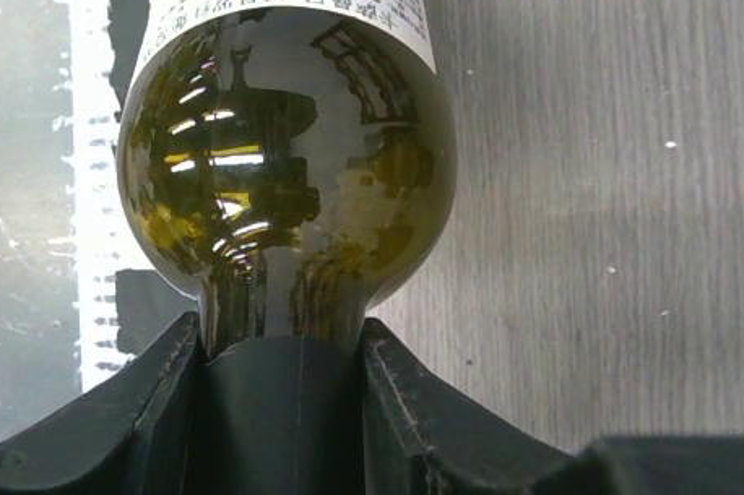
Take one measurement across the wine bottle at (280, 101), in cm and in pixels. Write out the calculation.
True size: about 6.4 cm
Edge pixels: (127, 101), (445, 101)
Apparent size = 445 - 127 = 318 px
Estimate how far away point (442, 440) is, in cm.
8.2
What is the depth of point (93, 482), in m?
0.064
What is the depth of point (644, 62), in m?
0.254
